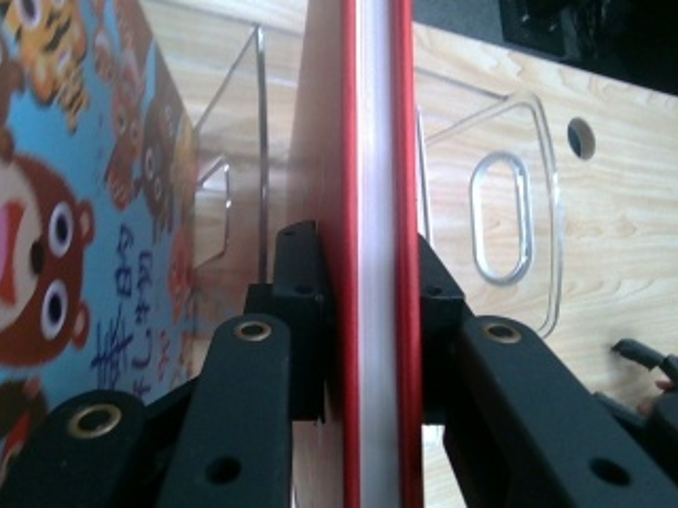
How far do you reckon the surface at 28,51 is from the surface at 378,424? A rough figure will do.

Close to 10 cm.

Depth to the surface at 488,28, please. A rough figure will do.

Looks like 152 cm.

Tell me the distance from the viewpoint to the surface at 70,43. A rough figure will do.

The camera is 11 cm from the surface at 70,43.

